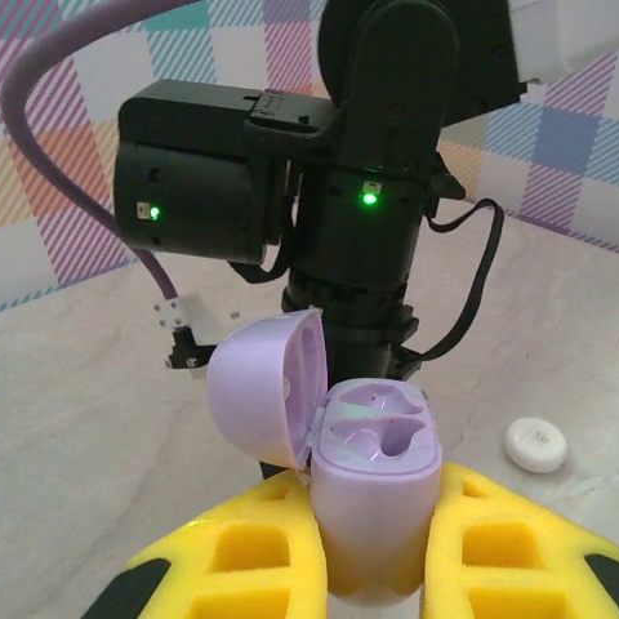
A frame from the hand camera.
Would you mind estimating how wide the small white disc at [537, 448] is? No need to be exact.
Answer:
5 centimetres.
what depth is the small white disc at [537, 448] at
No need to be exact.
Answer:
39 centimetres.
